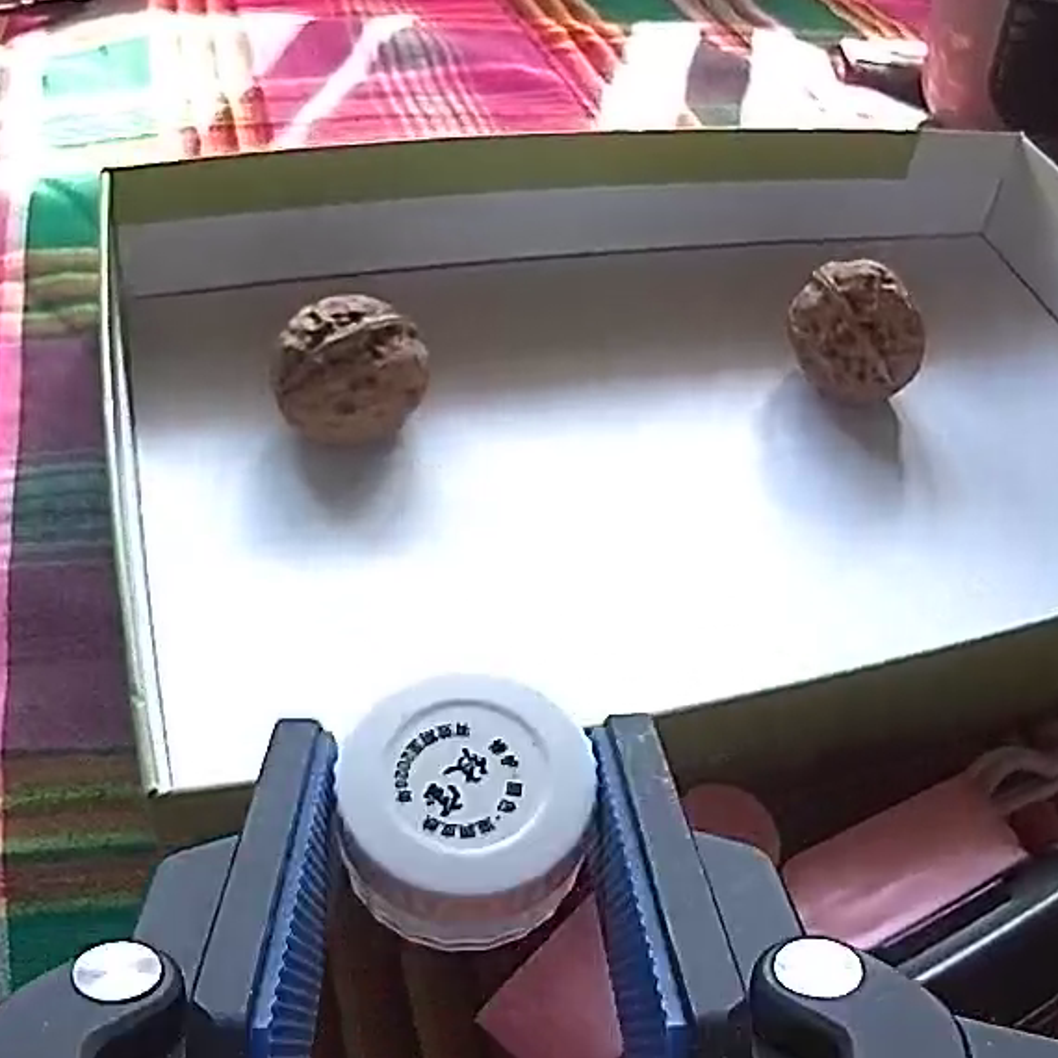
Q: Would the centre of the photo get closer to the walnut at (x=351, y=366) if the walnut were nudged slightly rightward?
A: yes
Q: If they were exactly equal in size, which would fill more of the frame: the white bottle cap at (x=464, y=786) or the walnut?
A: the white bottle cap
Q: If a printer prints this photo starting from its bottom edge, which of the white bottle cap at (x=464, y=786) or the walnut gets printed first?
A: the white bottle cap
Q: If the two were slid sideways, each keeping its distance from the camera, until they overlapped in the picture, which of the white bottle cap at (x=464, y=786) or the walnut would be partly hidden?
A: the walnut
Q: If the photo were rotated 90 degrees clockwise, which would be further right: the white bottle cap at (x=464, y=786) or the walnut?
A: the walnut
